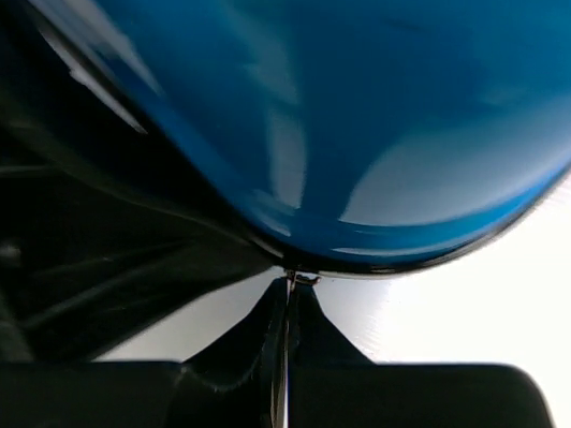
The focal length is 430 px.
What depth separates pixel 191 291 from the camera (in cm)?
12.8

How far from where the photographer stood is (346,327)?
23.0cm

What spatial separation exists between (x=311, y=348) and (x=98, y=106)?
0.205 ft

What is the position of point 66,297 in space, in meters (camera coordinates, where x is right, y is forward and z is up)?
(-0.051, 0.100, -0.020)

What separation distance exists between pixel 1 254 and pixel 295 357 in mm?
61

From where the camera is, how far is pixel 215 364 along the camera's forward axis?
0.076m

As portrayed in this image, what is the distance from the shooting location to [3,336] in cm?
9.6

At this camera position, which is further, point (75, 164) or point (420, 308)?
point (420, 308)

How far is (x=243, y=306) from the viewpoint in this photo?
0.235 m

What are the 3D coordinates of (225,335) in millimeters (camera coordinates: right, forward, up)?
(-13, 94, -27)

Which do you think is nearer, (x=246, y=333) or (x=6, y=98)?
(x=6, y=98)

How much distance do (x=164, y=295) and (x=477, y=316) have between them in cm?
18.0

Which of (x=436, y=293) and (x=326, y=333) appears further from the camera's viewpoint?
(x=436, y=293)

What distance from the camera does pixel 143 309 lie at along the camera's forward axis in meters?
0.119

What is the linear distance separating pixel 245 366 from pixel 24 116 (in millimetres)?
57

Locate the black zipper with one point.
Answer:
(409, 261)

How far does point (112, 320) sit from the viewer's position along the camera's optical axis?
0.114 m

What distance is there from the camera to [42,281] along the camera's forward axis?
0.094m
